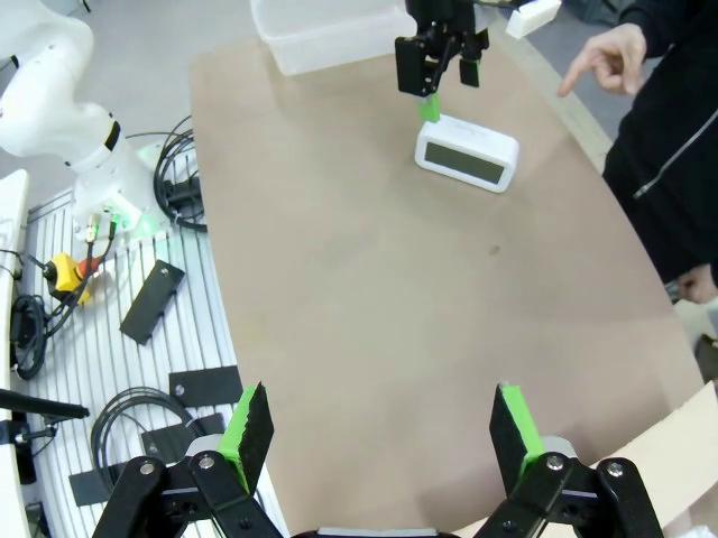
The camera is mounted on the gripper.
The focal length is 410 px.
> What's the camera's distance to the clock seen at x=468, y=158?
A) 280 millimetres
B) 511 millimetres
B) 511 millimetres
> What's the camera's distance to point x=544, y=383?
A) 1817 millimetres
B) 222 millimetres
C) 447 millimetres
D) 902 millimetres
C) 447 millimetres
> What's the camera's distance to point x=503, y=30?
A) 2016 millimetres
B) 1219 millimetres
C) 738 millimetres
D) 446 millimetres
A) 2016 millimetres
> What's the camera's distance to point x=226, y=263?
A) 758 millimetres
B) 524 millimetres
B) 524 millimetres
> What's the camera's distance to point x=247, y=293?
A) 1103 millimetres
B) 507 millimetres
B) 507 millimetres
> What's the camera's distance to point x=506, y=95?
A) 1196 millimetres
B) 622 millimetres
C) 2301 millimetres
B) 622 millimetres
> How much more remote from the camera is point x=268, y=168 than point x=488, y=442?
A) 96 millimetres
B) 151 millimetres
B) 151 millimetres
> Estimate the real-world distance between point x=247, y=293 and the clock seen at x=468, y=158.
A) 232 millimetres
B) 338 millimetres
B) 338 millimetres
